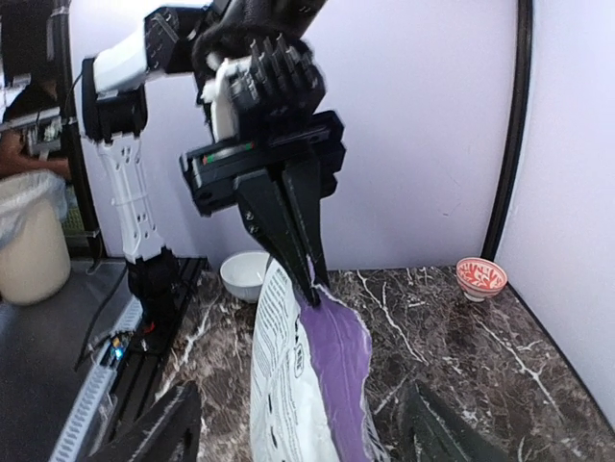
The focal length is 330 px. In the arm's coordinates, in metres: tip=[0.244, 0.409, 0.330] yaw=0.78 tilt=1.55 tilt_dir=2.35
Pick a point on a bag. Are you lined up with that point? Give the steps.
Bag: pixel (310, 416)
Spot straight below the gripper: below the picture
Error right in the picture ≈ 0.006 m
Error up in the picture ≈ 0.026 m
Picture right, in the arm's axes = (cos(yaw), sin(yaw)) = (cos(0.78), sin(0.78)) = (0.711, 0.703)
Picture up, in the arm's axes = (-sin(yaw), cos(yaw)) = (-0.703, 0.711)
Move = error right · picture right + error up · picture up = 0.006 · (0.711, 0.703) + 0.026 · (-0.703, 0.711) = (-0.014, 0.023) m
Goal = tip + move = (0.244, 0.409) + (-0.014, 0.023) = (0.230, 0.432) m
Distance to move = √((-0.014)² + 0.023²) = 0.027 m
Lined up (within 0.02 m)? 0.027 ≥ 0.02, so no
